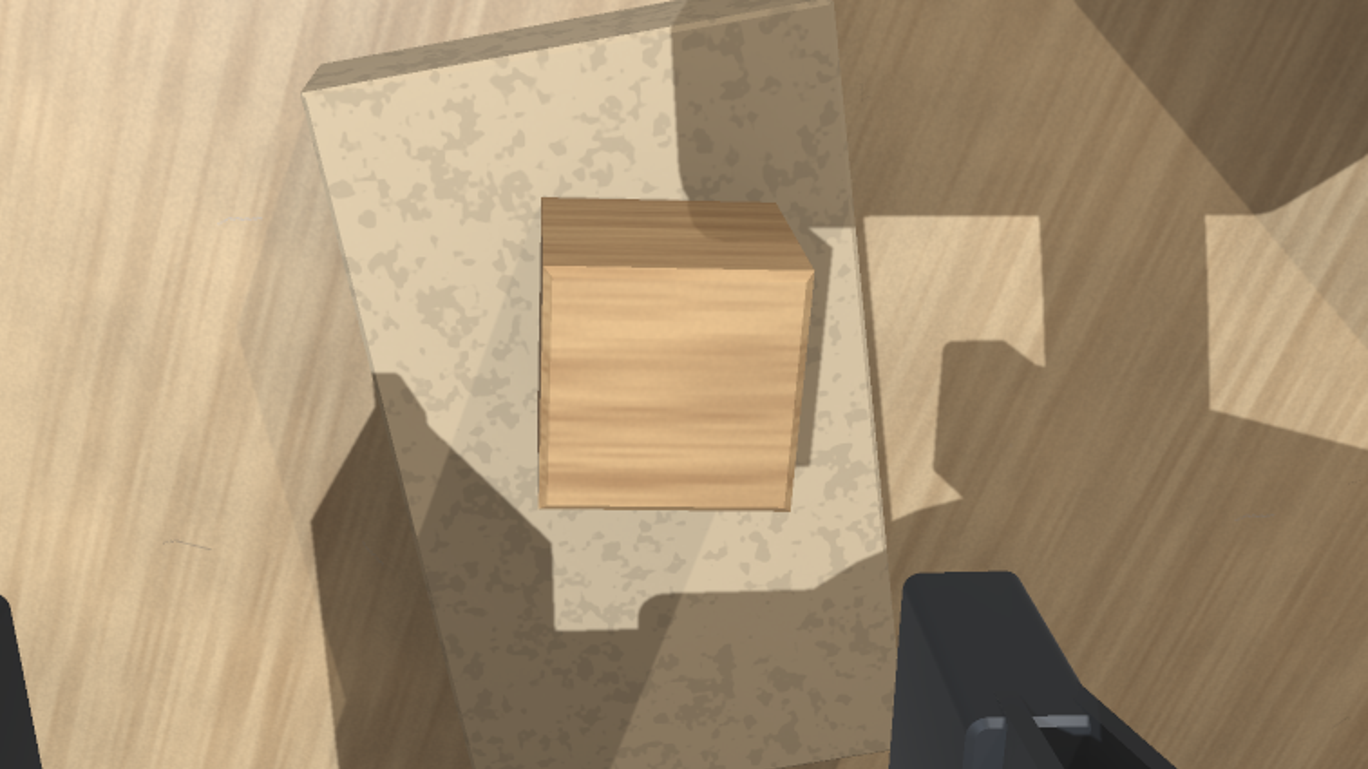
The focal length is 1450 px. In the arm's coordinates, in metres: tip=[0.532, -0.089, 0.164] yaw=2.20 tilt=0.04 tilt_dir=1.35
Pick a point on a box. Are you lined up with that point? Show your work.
Box: pixel (451, 344)
Going straight down, the gripper lands at: (496, 246)
Error right in the picture: about -0.008 m
Error up in the picture: about -0.016 m
Picture right, in the arm's axes = (cos(yaw), sin(yaw)) = (cos(2.20), sin(2.20)) = (-0.589, 0.808)
Picture up, in the arm's axes = (-sin(yaw), cos(yaw)) = (-0.808, -0.589)
Move = error right * picture right + error up * picture up = -0.008 * (-0.589, 0.808) + (-0.016) * (-0.808, -0.589) = (0.018, 0.003) m
Target = tip + move = (0.532, -0.089) + (0.018, 0.003) = (0.550, -0.086) m
Distance to move = sqrt(0.018^2 + 0.003^2) = 0.018 m
Lined up (within 0.02 m)? 0.018 < 0.02, so yes
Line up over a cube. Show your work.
Cube: pixel (670, 355)
Going straight down, the gripper lands at: (496, 246)
Error right in the picture: about 0.024 m
Error up in the picture: about -0.005 m
Picture right, in the arm's axes = (cos(yaw), sin(yaw)) = (cos(2.20), sin(2.20)) = (-0.589, 0.808)
Picture up, in the arm's axes = (-sin(yaw), cos(yaw)) = (-0.808, -0.589)
Move = error right * picture right + error up * picture up = 0.024 * (-0.589, 0.808) + (-0.005) * (-0.808, -0.589) = (-0.010, 0.022) m
Target = tip + move = (0.532, -0.089) + (-0.010, 0.022) = (0.522, -0.067) m
Distance to move = sqrt((-0.010)^2 + 0.022^2) = 0.024 m
Lined up already (within 0.02 m)? 0.024 >= 0.02, so no
